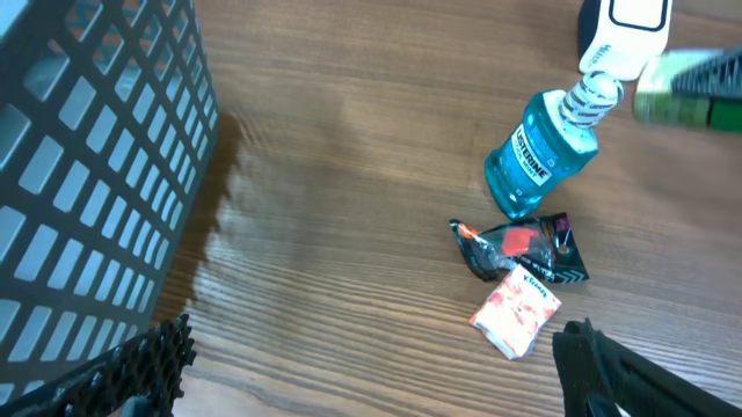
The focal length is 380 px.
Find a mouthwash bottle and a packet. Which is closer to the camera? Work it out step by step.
Mouthwash bottle: at (550, 146), depth ≈ 31.6 cm
Packet: at (531, 243), depth ≈ 38.0 cm
Comparison: 31.6 < 38.0
Answer: mouthwash bottle
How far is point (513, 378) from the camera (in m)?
0.353
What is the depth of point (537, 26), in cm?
54.3
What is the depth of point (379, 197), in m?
0.415
